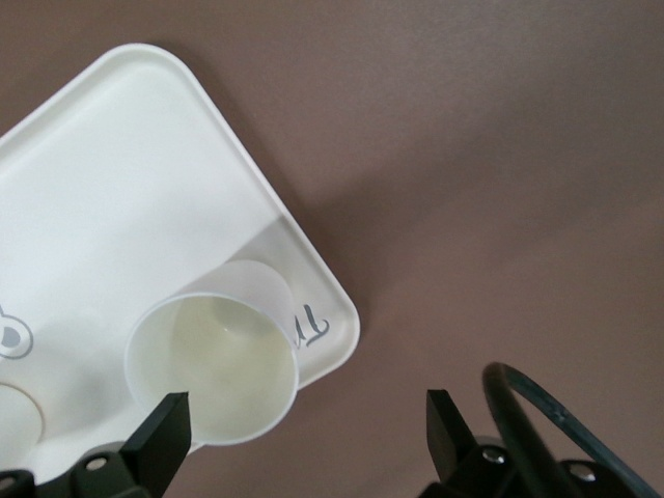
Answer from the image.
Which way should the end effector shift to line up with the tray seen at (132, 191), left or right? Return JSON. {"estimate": "left"}
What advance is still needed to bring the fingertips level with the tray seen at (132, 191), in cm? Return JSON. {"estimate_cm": 8.9}
